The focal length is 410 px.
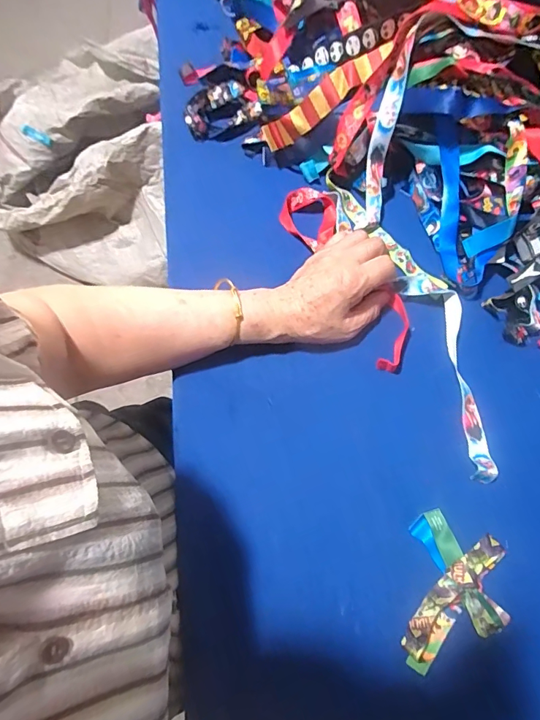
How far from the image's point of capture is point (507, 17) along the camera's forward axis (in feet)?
1.389

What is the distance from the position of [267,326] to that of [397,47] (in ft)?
1.001

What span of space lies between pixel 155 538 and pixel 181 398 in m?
0.206

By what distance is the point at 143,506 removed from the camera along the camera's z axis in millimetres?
250

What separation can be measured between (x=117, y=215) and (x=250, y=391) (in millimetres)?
1047

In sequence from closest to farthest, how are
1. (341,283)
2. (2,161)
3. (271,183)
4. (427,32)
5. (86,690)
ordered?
1. (86,690)
2. (341,283)
3. (427,32)
4. (271,183)
5. (2,161)

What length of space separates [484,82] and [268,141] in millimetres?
236

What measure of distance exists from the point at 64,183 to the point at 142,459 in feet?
3.299

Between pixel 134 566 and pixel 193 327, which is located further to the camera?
pixel 193 327

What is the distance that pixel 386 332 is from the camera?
452 millimetres

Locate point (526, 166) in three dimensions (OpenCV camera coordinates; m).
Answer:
(0.259, -0.186, 0.421)

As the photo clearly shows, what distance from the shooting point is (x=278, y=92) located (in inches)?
19.99

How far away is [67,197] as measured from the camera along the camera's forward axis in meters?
1.212

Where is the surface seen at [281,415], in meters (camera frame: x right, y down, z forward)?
(0.016, 0.065, 0.440)

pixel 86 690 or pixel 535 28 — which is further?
pixel 535 28

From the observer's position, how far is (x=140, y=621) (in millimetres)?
222

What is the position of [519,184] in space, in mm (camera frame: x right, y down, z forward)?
(254, -171, 422)

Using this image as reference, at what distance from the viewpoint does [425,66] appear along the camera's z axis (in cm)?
45.2

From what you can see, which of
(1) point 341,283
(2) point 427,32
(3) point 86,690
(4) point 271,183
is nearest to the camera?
(3) point 86,690

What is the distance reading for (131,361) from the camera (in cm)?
41.9

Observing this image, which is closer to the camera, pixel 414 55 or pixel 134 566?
pixel 134 566

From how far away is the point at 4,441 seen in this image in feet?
0.691

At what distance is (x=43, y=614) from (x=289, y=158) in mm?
511
